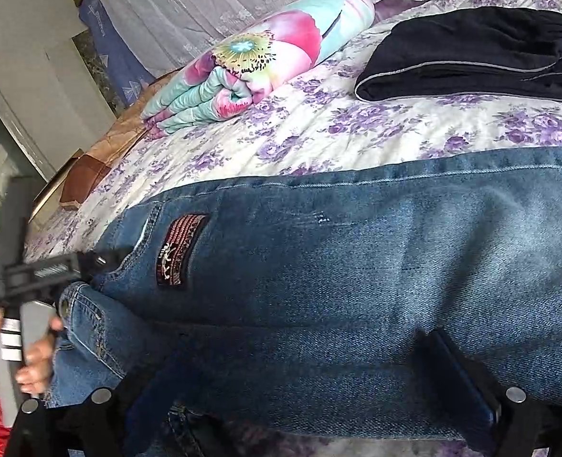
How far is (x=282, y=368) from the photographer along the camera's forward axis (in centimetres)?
11.3

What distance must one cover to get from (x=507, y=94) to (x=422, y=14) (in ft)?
1.19

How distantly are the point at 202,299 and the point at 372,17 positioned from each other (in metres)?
0.64

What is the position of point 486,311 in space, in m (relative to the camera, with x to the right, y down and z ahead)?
(0.076, 0.030, 0.086)

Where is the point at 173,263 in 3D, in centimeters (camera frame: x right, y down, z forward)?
(-7.5, 2.3, 19.3)

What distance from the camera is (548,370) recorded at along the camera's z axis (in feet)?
0.20

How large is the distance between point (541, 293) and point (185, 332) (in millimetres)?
171

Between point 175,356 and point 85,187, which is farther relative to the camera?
point 85,187

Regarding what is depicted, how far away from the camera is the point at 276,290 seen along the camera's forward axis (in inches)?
5.63

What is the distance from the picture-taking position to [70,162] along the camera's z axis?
1331mm

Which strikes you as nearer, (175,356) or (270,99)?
(175,356)

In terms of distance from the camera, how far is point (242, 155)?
301mm

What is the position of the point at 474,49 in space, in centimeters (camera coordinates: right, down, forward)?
(18.9, -19.0, 21.1)

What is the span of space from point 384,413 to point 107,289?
0.22m

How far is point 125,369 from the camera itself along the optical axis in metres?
0.13

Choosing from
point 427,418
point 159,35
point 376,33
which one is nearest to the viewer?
point 427,418

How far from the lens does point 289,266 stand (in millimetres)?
148

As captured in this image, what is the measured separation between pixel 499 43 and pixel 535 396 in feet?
1.07

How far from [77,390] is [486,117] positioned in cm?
35.5

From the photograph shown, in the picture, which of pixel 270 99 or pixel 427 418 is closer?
pixel 427 418

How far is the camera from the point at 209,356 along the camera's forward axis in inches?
5.11

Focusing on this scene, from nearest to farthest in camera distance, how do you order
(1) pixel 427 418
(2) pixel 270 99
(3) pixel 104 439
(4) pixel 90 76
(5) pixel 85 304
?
1. (3) pixel 104 439
2. (1) pixel 427 418
3. (5) pixel 85 304
4. (2) pixel 270 99
5. (4) pixel 90 76

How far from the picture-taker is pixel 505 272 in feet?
0.29
